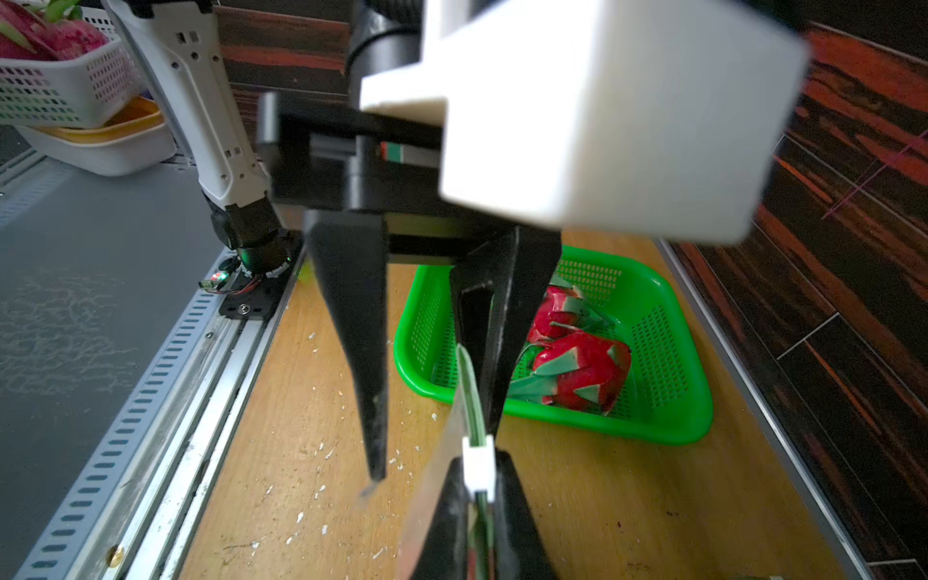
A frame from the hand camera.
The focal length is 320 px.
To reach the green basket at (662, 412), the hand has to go right.
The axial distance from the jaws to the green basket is twenty-four centimetres.
